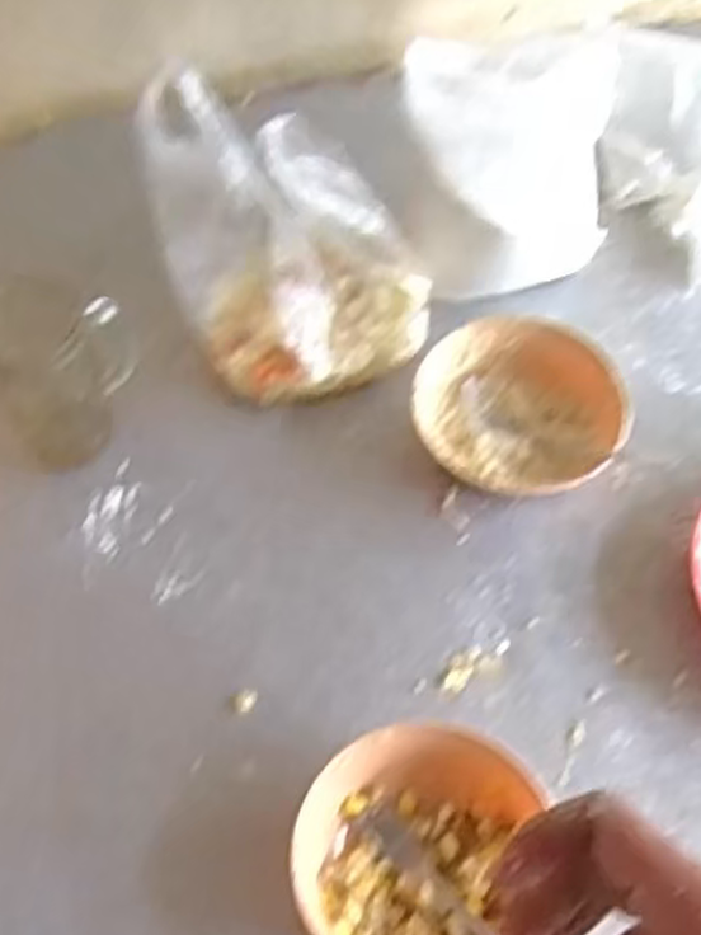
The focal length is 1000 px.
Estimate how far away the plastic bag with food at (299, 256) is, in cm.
67.1
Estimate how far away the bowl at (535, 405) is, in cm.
71.2
